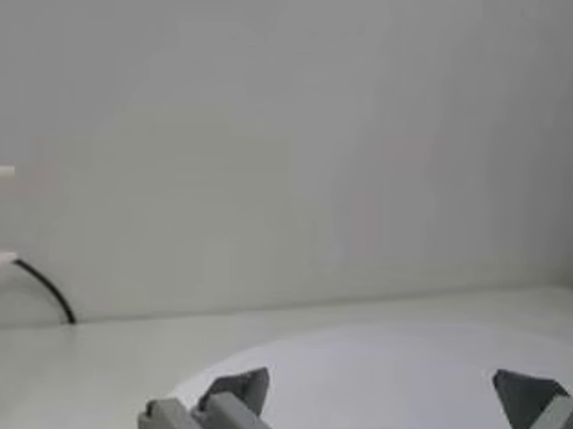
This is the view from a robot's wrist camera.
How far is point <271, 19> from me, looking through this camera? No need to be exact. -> About 65 centimeters
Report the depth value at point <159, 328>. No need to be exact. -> About 66 centimeters
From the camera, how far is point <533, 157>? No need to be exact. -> About 67 centimeters
